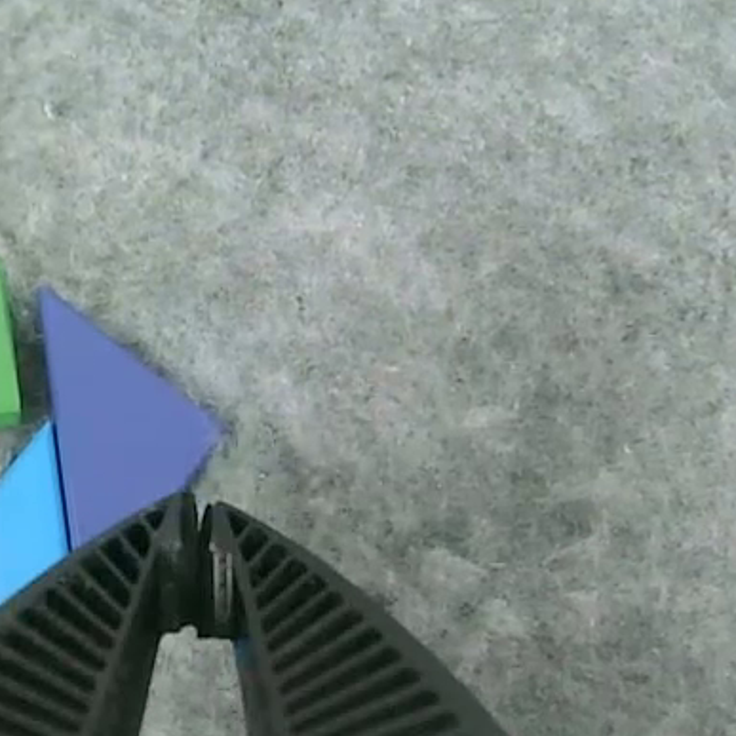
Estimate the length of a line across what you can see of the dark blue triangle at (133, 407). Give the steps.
Physical size ≈ 2.7 cm
Opposite edges: (54, 419), (188, 400)
Size in the image = √((188 - 54)² + (419 - 400)²) = 135 px
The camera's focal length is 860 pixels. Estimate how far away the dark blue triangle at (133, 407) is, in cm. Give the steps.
Depth = focal length · physical size / size in the image = 860 · 2.7 / 135 = 17.2 cm
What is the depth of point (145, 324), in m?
0.185
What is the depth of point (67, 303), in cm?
18.2
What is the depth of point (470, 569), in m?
0.184
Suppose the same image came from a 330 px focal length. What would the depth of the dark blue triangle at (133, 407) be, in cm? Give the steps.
Depth = focal length · physical size / size in the image = 330 · 2.7 / 135 = 6.6 cm
